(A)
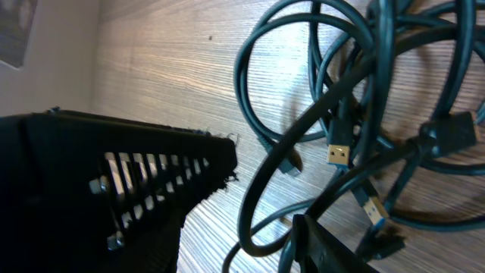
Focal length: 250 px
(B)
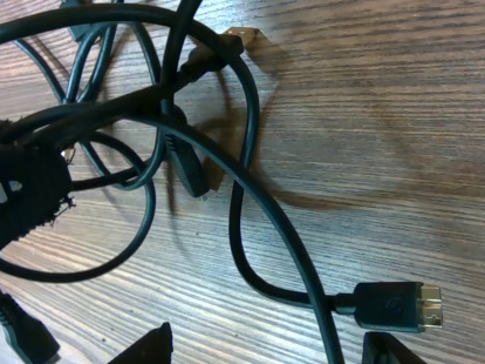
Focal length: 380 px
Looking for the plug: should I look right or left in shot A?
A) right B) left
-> A
